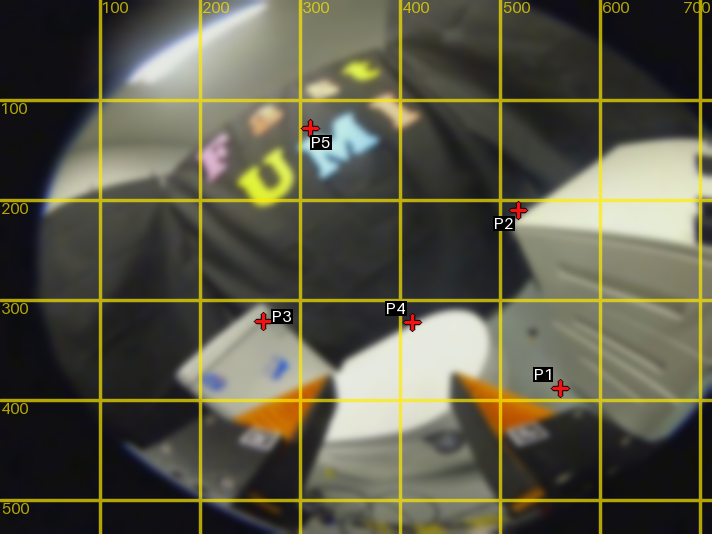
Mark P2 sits 92.4 cm from the camera.
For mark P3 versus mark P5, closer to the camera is mark P3.
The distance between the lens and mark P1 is 40.7 cm.
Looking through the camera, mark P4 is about 112.1 cm away.
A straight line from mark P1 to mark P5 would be 163.4 cm long.
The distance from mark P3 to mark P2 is 114.9 cm.
